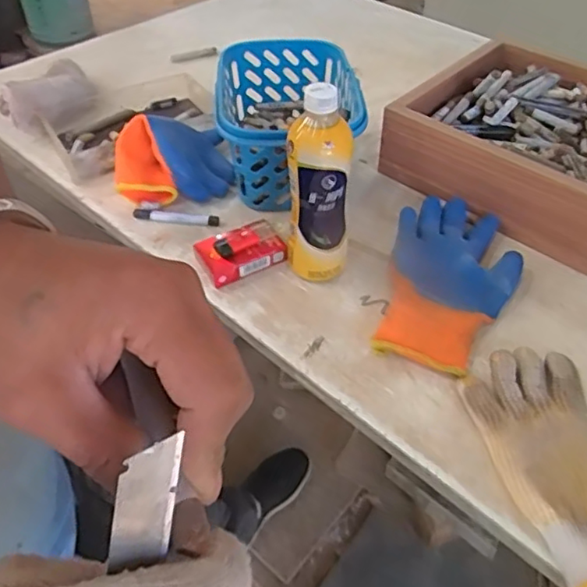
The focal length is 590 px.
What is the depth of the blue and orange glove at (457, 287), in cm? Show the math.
Endpoints: (464, 202), (411, 361)
Actual size ≈ 18.0 cm
Apparent size = √((464 - 411)² + (361 - 202)²) = 168 px
Distance = focal length · actual size / apparent size = 590 · 18.0 / 168 = 63.2 cm
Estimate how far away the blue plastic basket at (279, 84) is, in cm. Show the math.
Endpoints: (288, 38), (288, 210)
Actual size ≈ 21.9 cm
Apparent size = 210 - 38 = 172 px
Distance = focal length · actual size / apparent size = 590 · 21.9 / 172 = 75.1 cm
